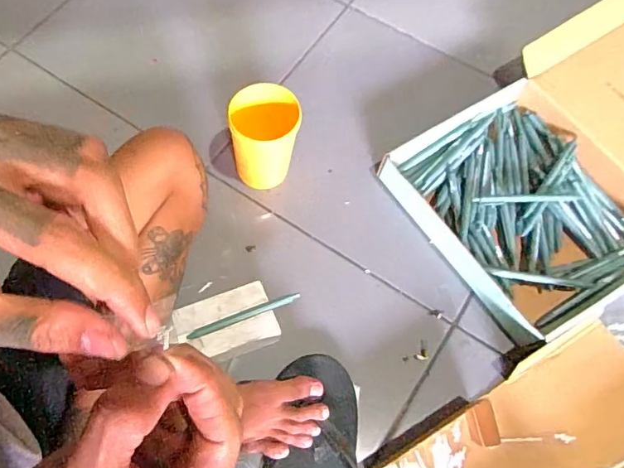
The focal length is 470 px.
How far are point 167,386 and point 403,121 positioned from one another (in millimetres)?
620

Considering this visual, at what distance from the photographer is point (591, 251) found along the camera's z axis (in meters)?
0.672

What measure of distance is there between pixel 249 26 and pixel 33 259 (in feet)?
2.473

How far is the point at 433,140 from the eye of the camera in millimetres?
706

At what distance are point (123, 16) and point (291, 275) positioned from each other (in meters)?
0.559

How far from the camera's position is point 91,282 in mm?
161

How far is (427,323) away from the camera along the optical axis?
625 millimetres

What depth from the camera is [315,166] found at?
717 millimetres

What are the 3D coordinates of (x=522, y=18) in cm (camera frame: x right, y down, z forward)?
(33.2, -34.5, 86.2)

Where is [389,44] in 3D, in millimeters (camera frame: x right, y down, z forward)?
(115, -300, 815)

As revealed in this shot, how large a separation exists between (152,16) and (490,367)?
0.765 metres

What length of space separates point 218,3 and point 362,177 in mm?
409

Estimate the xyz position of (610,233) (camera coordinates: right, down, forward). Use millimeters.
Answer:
(380, 4, 679)

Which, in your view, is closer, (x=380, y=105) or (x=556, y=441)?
(x=556, y=441)

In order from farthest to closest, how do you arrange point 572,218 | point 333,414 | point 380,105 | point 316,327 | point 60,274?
point 380,105 > point 572,218 > point 316,327 > point 333,414 > point 60,274

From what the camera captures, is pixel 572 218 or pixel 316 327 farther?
pixel 572 218

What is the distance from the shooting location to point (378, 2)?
85.2 cm

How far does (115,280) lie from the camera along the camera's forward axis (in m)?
0.164

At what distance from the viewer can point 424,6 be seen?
0.856 meters

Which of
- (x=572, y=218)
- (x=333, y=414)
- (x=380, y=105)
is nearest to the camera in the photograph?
(x=333, y=414)

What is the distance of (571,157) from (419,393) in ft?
1.257

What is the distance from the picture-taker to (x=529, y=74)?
752 mm

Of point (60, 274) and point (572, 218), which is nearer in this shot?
point (60, 274)
